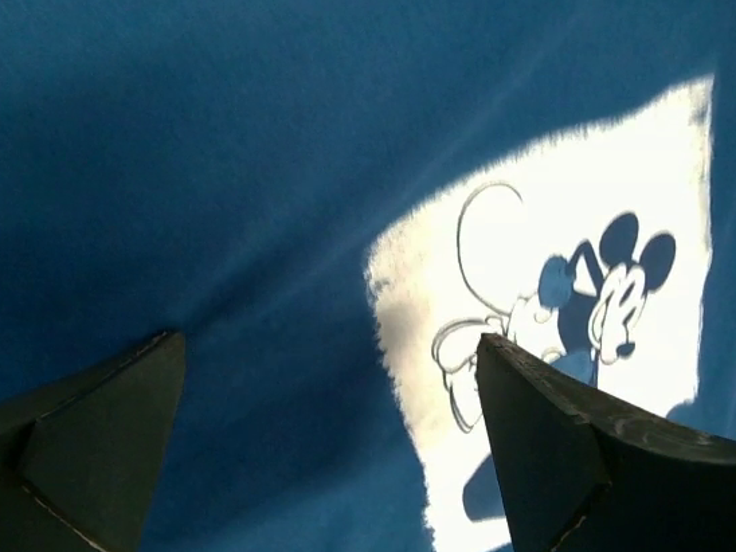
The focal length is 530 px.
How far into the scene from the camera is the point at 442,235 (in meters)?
0.18

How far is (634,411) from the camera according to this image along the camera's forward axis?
88 millimetres

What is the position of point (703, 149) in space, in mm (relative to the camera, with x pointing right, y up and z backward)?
(147, 55, -236)

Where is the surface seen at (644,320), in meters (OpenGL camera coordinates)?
(0.129, -0.021, -0.250)

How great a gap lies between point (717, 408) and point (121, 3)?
0.35 m

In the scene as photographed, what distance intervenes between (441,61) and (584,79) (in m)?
0.06

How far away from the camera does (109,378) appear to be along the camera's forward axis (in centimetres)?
10.3

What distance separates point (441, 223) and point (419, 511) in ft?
0.38

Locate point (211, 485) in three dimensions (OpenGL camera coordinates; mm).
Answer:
(-49, -66, -162)

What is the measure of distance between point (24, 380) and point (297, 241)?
0.08m

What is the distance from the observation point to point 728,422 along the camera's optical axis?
1.057ft

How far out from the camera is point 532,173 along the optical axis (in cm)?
19.1

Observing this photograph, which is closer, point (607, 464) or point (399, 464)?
point (607, 464)

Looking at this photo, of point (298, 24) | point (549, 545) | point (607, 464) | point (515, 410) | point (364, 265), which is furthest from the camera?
point (364, 265)

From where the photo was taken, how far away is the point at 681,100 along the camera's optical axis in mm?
220

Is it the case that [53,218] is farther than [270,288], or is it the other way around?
[270,288]

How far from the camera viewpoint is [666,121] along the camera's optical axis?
21.9cm

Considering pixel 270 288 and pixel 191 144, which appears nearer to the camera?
pixel 191 144

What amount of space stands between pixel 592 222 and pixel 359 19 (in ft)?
0.41

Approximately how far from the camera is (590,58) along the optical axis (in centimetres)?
19.0

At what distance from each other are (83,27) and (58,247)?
0.165 ft

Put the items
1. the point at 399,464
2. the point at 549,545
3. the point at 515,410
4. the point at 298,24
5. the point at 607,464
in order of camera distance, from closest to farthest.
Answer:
the point at 607,464, the point at 549,545, the point at 515,410, the point at 298,24, the point at 399,464

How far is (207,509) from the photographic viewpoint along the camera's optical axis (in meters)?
0.16
